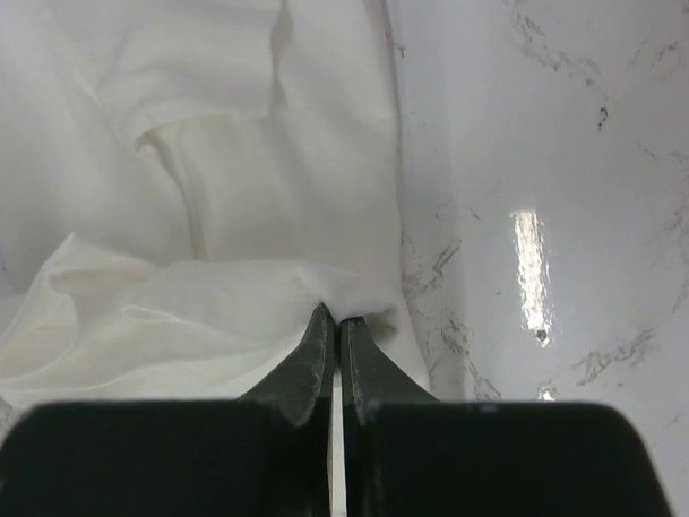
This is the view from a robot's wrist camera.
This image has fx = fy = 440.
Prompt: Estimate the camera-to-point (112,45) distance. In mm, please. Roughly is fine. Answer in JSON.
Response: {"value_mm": 203}

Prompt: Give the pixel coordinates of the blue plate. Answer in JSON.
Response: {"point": null}

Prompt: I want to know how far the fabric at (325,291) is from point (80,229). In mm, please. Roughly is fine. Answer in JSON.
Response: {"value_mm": 170}

